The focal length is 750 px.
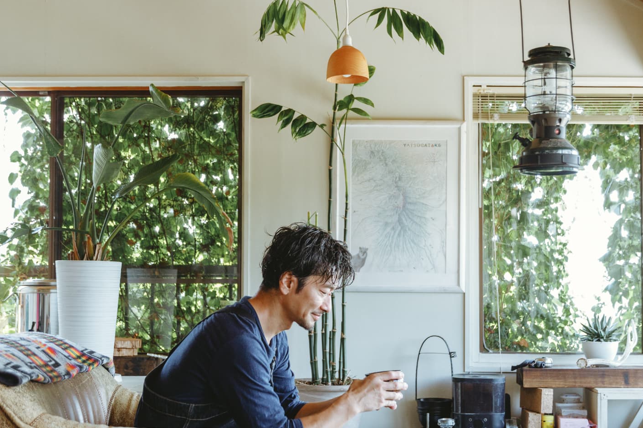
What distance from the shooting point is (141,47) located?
4030 millimetres

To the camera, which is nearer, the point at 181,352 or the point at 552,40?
the point at 181,352

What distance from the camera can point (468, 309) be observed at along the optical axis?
12.4 feet

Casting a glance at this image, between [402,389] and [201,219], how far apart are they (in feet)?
7.41

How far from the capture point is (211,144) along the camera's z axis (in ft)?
13.4

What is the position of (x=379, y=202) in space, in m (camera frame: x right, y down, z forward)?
(0.30, -0.06, 3.86)

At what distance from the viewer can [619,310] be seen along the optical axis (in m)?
3.82

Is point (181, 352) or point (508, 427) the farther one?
point (508, 427)

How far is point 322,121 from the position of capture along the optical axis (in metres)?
3.91

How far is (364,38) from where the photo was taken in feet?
13.0

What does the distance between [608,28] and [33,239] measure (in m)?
3.24

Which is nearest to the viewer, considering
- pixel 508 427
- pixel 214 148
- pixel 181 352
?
pixel 181 352

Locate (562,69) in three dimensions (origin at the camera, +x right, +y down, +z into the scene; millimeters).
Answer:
(853, -512, 2639)

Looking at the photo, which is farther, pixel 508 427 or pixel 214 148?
pixel 214 148

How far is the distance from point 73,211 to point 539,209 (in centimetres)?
237

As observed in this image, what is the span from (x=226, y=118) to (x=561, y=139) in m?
2.07

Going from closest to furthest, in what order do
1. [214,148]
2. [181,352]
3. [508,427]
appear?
1. [181,352]
2. [508,427]
3. [214,148]

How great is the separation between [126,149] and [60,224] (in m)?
0.53

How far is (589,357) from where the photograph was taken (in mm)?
3635

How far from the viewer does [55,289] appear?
3733mm

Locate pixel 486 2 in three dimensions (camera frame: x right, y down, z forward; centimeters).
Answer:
(86, -111, 392)

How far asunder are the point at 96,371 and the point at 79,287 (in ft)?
3.94

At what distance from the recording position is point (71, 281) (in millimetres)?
3412
